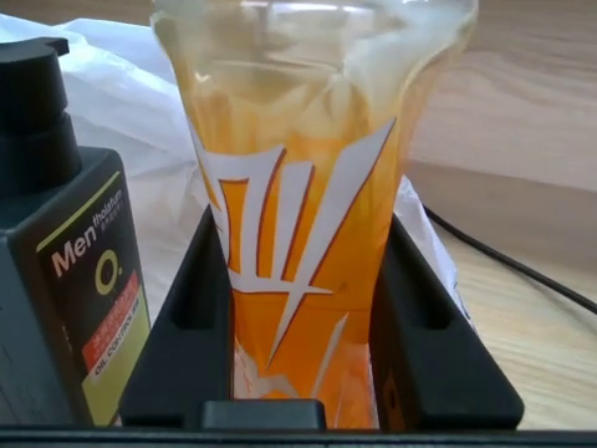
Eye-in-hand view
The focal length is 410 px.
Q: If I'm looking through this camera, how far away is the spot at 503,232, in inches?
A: Maybe 10.2 inches.
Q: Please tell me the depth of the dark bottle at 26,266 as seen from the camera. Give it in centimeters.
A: The dark bottle at 26,266 sits about 9.1 centimeters away.
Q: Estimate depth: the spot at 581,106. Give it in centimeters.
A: 33.7 centimeters.
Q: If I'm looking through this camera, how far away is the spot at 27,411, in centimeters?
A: 11.9 centimeters from the camera.
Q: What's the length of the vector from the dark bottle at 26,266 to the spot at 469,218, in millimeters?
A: They're about 245 millimeters apart.
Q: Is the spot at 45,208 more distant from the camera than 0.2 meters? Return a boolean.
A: False
